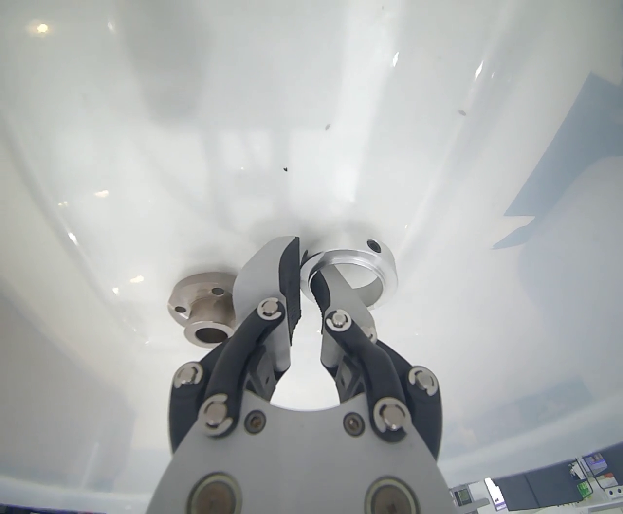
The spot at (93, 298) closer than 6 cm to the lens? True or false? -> false
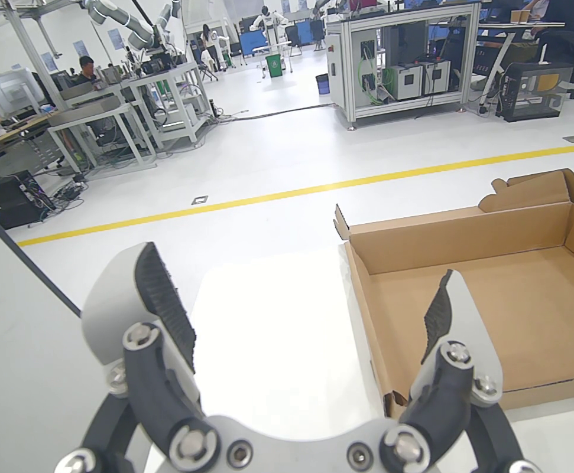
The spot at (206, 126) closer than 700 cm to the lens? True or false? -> true
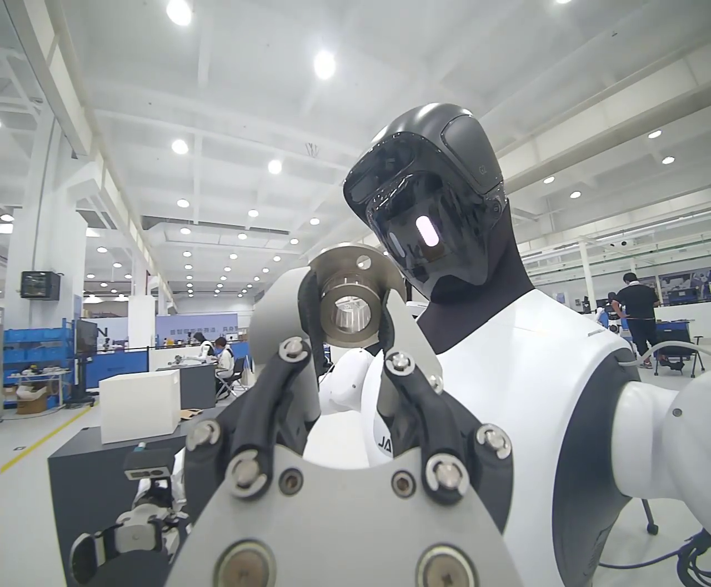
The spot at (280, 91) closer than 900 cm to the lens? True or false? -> true
